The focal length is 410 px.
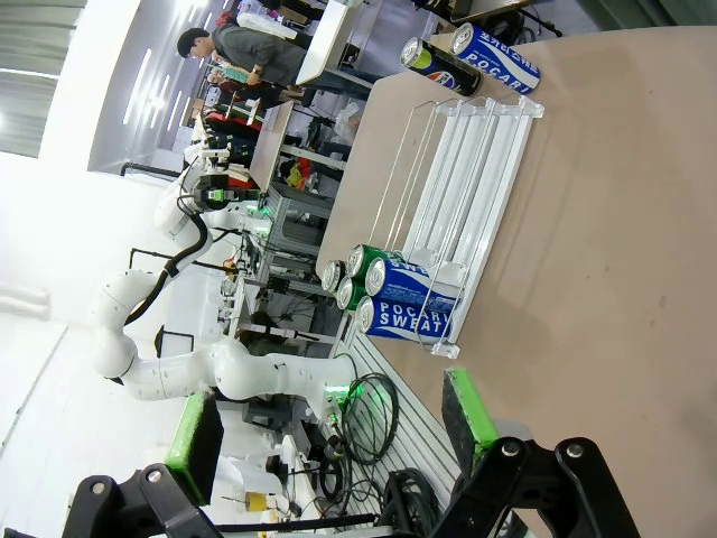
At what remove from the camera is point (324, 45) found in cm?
191.9

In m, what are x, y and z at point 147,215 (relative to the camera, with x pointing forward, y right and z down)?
(3.911, -2.265, -0.666)

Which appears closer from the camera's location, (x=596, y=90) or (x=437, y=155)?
(x=596, y=90)

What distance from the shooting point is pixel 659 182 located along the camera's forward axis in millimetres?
326

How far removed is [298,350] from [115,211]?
2.533 m

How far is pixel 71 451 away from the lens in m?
2.194

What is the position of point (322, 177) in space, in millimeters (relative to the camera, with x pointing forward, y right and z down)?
(4401, -413, -1112)

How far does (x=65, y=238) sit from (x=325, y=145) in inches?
117.27

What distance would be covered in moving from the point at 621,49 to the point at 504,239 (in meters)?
0.305

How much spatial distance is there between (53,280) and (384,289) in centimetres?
450.8

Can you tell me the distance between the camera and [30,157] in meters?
3.426

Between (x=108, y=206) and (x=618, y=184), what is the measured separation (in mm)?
4538

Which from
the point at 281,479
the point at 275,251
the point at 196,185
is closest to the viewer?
the point at 196,185

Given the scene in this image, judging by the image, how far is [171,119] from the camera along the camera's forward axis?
518.1 centimetres

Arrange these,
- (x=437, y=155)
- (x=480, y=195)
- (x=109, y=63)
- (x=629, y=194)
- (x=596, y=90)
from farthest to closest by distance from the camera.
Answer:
(x=109, y=63)
(x=437, y=155)
(x=480, y=195)
(x=596, y=90)
(x=629, y=194)

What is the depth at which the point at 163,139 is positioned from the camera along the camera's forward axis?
508.1cm

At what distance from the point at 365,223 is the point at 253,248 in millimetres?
2097

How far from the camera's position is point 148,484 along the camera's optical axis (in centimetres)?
8.3

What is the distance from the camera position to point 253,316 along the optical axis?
9.932 feet

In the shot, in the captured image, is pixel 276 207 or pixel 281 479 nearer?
pixel 281 479

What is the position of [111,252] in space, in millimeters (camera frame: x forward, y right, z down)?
(3782, -2644, -271)

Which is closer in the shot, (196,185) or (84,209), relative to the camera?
(196,185)

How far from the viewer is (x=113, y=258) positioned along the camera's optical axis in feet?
12.446
